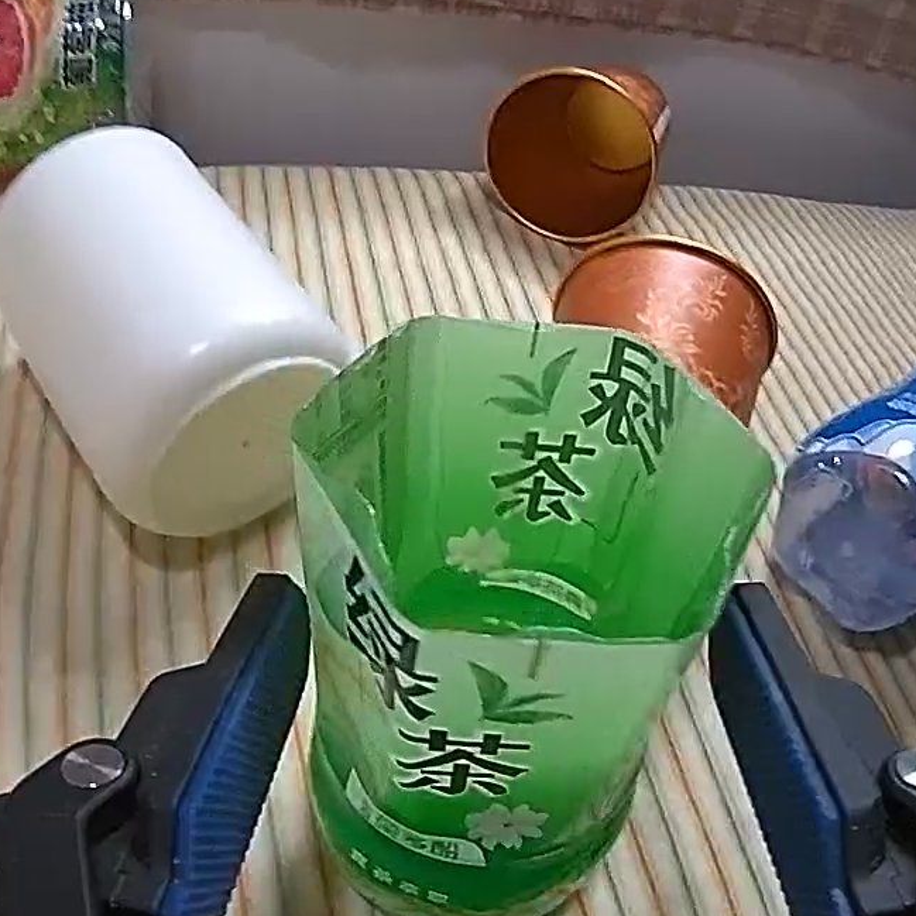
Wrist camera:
Operator: If you rotated the image a half turn, which side of the blue bottle at (895, 494) would the plain white jar be on, left or right?
Robot: right
Operator: In standard image pixel coordinates, would the check x(the plain white jar) < x(the blue bottle at (895, 494)) pass?
Robot: yes
Operator: Which of the blue bottle at (895, 494) or the green cup could the wrist camera touch with a longer straight move?
Robot: the blue bottle
Operator: Would a line sliding down from the top of the photo reach the blue bottle at (895, 494) before the plain white jar?
Robot: no
